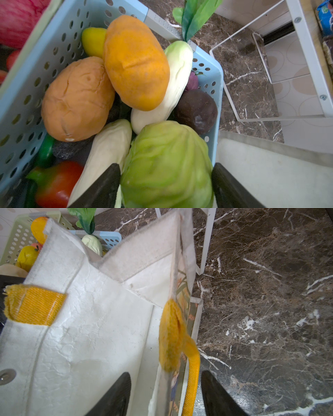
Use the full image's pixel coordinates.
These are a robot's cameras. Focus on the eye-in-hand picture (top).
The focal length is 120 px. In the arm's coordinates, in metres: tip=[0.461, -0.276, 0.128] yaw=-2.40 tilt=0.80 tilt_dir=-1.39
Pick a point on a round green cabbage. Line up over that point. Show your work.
Round green cabbage: pixel (165, 153)
Where the gripper would land: (164, 171)
Error right in the picture ≈ -0.006 m
Error up in the picture ≈ 0.017 m
Picture right, in the arm's axes = (cos(yaw), sin(yaw)) = (cos(-2.40), sin(-2.40)) = (-0.737, -0.675)
Picture up, in the arm's axes = (-sin(yaw), cos(yaw)) = (0.675, -0.737)
Move = error right × picture right + error up × picture up = -0.006 × (-0.737, -0.675) + 0.017 × (0.675, -0.737) = (0.016, -0.008) m
New position = tip + move = (0.461, -0.276) + (0.016, -0.008) = (0.477, -0.284) m
Distance to move = √(0.016² + (-0.008)²) = 0.018 m
Lined up before moving (within 0.02 m)? 0.018 < 0.02, so yes
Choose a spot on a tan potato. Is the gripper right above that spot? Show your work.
Tan potato: pixel (75, 97)
Where the gripper would land: (164, 171)
Error right in the picture ≈ -0.068 m
Error up in the picture ≈ 0.056 m
Picture right, in the arm's axes = (cos(yaw), sin(yaw)) = (cos(-2.40), sin(-2.40)) = (-0.737, -0.675)
Picture up, in the arm's axes = (-sin(yaw), cos(yaw)) = (0.675, -0.737)
Move = error right × picture right + error up × picture up = -0.068 × (-0.737, -0.675) + 0.056 × (0.675, -0.737) = (0.088, 0.005) m
New position = tip + move = (0.461, -0.276) + (0.088, 0.005) = (0.549, -0.271) m
Distance to move = √(0.088² + 0.005²) = 0.088 m
Lined up (within 0.02 m)? 0.088 ≥ 0.02, so no
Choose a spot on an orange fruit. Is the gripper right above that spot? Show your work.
Orange fruit: pixel (135, 61)
Where the gripper would land: (164, 171)
Error right in the picture ≈ -0.029 m
Error up in the picture ≈ 0.079 m
Picture right, in the arm's axes = (cos(yaw), sin(yaw)) = (cos(-2.40), sin(-2.40)) = (-0.737, -0.675)
Picture up, in the arm's axes = (-sin(yaw), cos(yaw)) = (0.675, -0.737)
Move = error right × picture right + error up × picture up = -0.029 × (-0.737, -0.675) + 0.079 × (0.675, -0.737) = (0.075, -0.039) m
New position = tip + move = (0.461, -0.276) + (0.075, -0.039) = (0.536, -0.315) m
Distance to move = √(0.075² + (-0.039)²) = 0.085 m
Lined up (within 0.02 m)? 0.085 ≥ 0.02, so no
